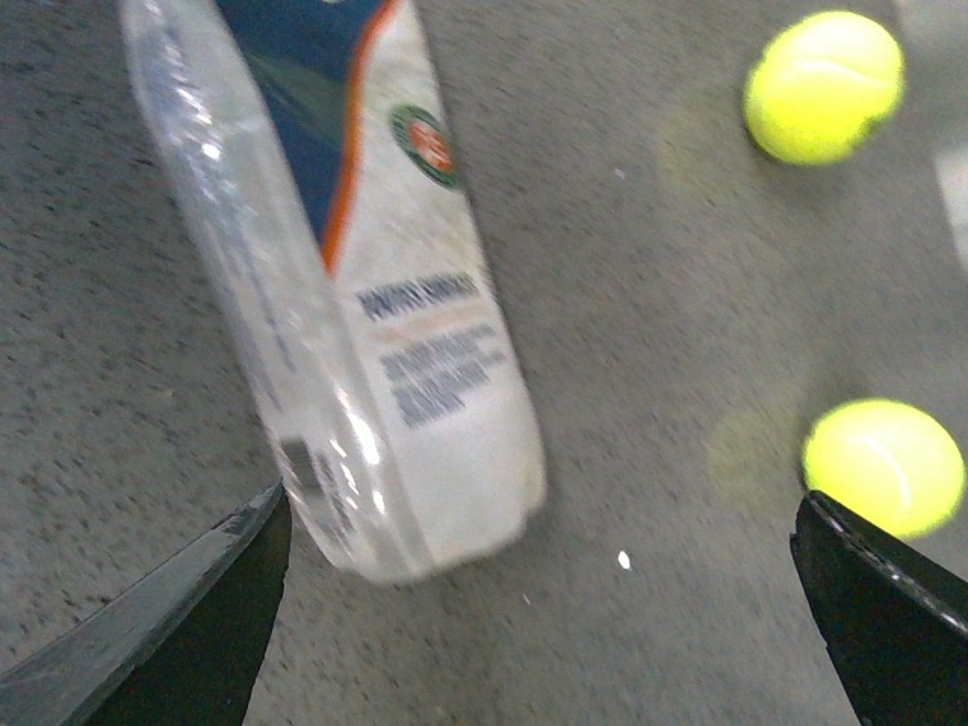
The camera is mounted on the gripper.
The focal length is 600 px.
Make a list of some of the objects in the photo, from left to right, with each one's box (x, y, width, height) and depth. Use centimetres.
- white plastic package: [123, 0, 421, 582], 15.6 cm
- yellow tennis ball: [744, 11, 160, 154], 28.4 cm
- yellow tennis ball: [803, 399, 162, 139], 27.4 cm

